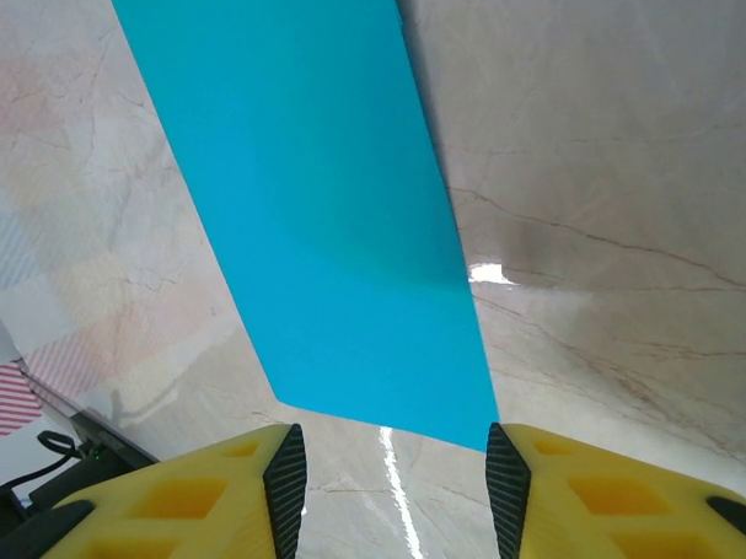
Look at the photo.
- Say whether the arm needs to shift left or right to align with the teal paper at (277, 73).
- Left, judging by the image.
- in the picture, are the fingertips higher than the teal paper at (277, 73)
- No.
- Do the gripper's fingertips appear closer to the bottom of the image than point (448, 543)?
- No.
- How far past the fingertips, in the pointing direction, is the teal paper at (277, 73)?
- That'd be 5.9 centimeters.
